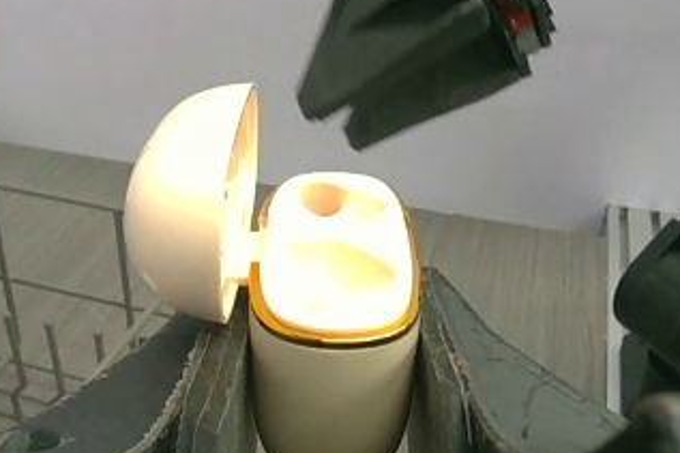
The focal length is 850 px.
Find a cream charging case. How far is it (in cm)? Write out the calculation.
Pixel: (329, 260)
Endpoints: (178, 108), (404, 426)
Size in pixels = sqrt((404 - 178)**2 + (426 - 108)**2) = 390 px
Actual size ~ 5.2 cm
Distance from the camera = focal length * actual size / size in pixels = 850 * 5.2 / 390 = 11.3 cm
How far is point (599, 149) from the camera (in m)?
0.800
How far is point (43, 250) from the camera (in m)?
0.726
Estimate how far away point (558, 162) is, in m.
0.814
